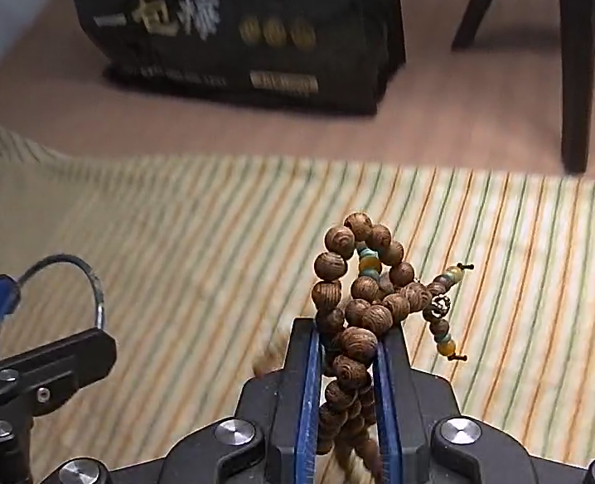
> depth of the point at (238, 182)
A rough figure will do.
0.29 meters
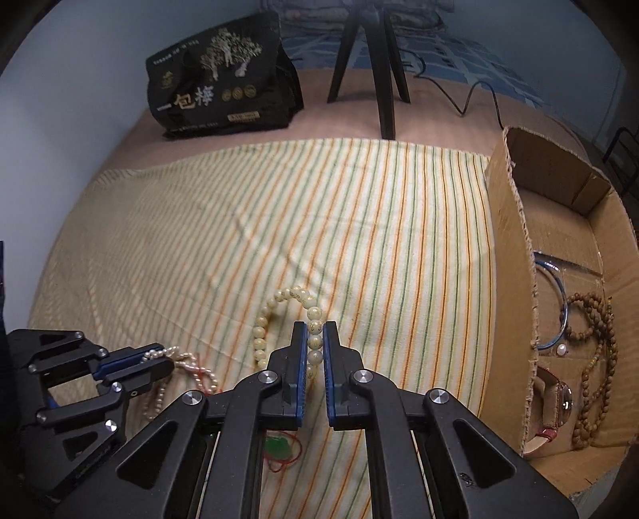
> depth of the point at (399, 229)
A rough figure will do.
0.18 meters
